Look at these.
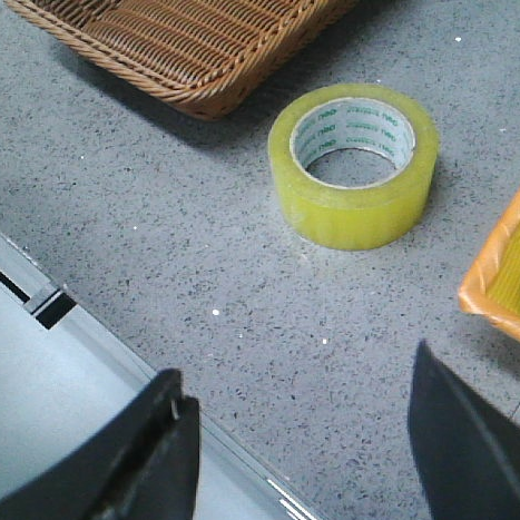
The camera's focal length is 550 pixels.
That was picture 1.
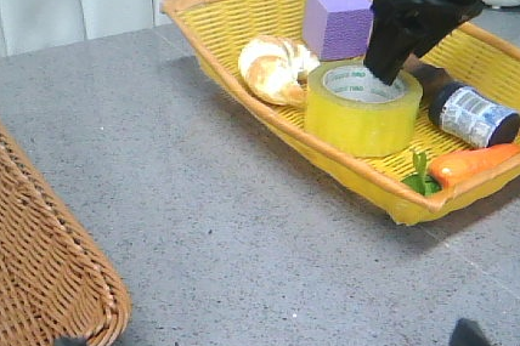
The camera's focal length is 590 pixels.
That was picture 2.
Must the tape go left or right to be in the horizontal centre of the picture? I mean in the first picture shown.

left

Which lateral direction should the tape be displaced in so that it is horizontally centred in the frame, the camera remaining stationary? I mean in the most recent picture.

left

